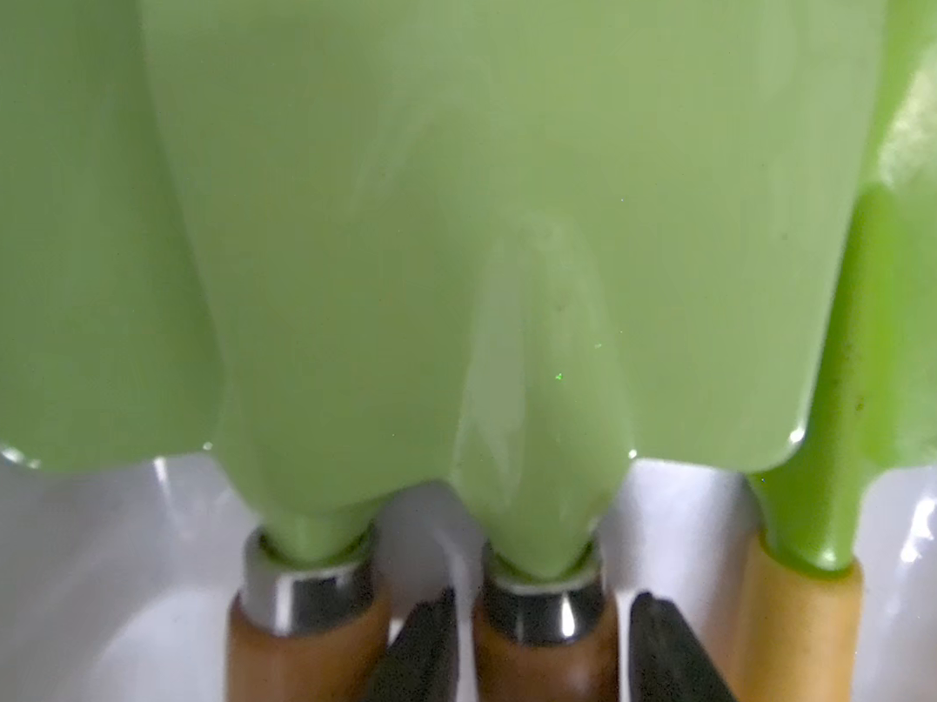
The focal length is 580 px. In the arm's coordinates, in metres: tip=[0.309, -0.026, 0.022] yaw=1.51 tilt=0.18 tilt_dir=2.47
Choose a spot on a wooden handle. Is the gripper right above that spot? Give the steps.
Wooden handle: pixel (549, 691)
Going straight down, the gripper lands at: (532, 636)
Offset right in the image ≈ 0.001 m
Offset up in the image ≈ 0.008 m, ignoring height (the point only appears below the landing spot because of the viewpoint)
Image right, in the arm's axes = (cos(yaw), sin(yaw)) = (cos(1.51), sin(1.51)) = (0.061, 0.998)
Image up, in the arm's axes = (-sin(yaw), cos(yaw)) = (-0.998, 0.061)
Move = offset right × image right + offset up × image up = 0.001 × (0.061, 0.998) + 0.008 × (-0.998, 0.061) = (-0.008, 0.001) m
Target = tip + move = (0.309, -0.026) + (-0.008, 0.001) = (0.301, -0.025) m
Distance to move = √((-0.008)² + 0.001²) = 0.008 m
Lined up (within 0.02 m)? 0.008 < 0.02, so yes
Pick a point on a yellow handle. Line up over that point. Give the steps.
Yellow handle: pixel (799, 611)
Going straight down, the gripper lands at: (532, 636)
Offset right in the image ≈ 0.037 m
Offset up in the image ≈ 0.012 m
Image right, in the arm's axes = (cos(yaw), sin(yaw)) = (cos(1.51), sin(1.51)) = (0.061, 0.998)
Image up, in the arm's axes = (-sin(yaw), cos(yaw)) = (-0.998, 0.061)
Move = offset right × image right + offset up × image up = 0.037 × (0.061, 0.998) + 0.012 × (-0.998, 0.061) = (-0.010, 0.038) m
Target = tip + move = (0.309, -0.026) + (-0.010, 0.038) = (0.299, 0.012) m
Distance to move = √((-0.010)² + 0.038²) = 0.039 m
Already lined up (within 0.02 m)? 0.039 ≥ 0.02, so no
